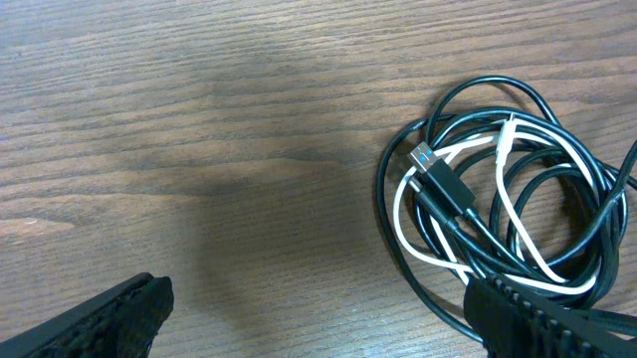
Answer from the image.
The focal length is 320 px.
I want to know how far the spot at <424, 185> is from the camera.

About 16.1 centimeters.

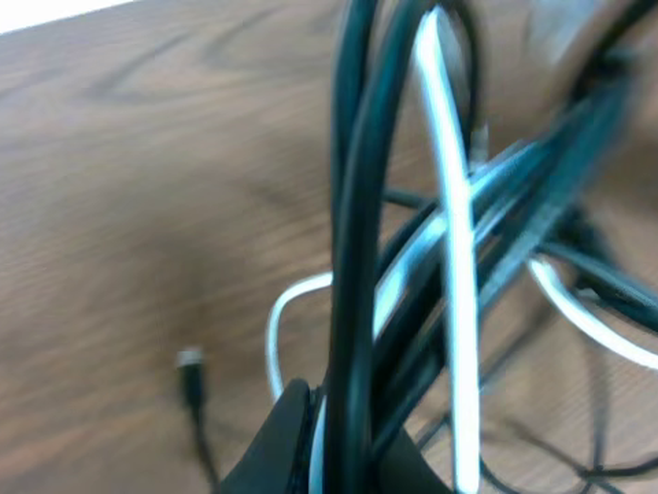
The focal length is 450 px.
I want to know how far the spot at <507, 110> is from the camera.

About 38.5 centimeters.

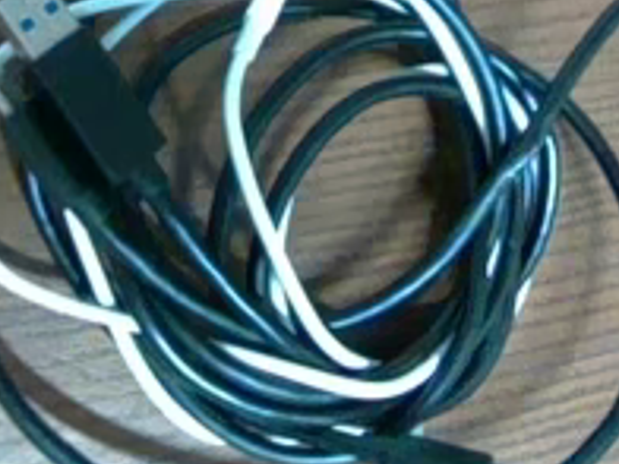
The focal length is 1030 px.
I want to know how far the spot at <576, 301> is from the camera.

About 25.9 centimeters.

